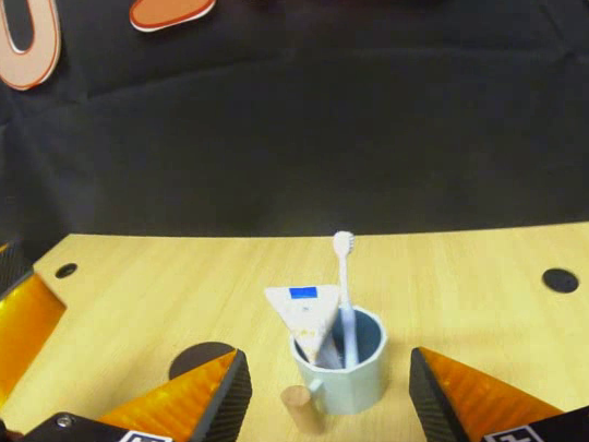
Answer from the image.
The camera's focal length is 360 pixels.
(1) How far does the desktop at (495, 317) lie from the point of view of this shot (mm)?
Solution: 358
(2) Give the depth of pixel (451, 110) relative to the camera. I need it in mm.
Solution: 364
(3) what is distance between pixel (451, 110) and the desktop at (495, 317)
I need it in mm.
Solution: 289
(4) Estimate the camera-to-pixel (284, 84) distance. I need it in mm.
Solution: 388
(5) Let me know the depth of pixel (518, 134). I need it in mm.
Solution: 361
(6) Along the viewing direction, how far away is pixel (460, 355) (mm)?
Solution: 325
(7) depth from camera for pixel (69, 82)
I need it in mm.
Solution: 437
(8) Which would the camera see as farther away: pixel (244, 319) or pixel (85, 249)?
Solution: pixel (85, 249)
